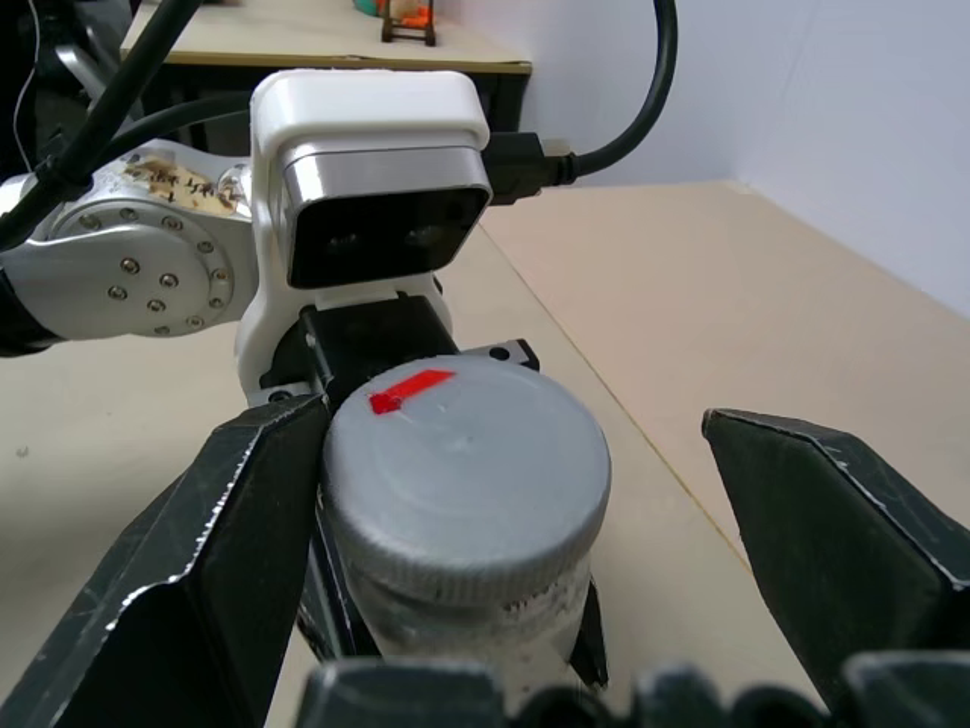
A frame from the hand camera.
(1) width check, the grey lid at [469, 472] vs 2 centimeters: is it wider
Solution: yes
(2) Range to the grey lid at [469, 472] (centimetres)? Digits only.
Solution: 9.1
